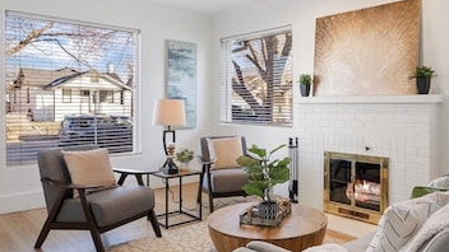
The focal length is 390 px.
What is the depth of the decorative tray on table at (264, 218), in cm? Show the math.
Edge pixels: (240, 214), (290, 213)
Actual size: about 36.9 cm
Apparent size = sqrt((290 - 240)^2 + (214 - 213)^2) = 50 px
Depth = focal length * actual size / apparent size = 390 * 36.9 / 50 = 287.8 cm
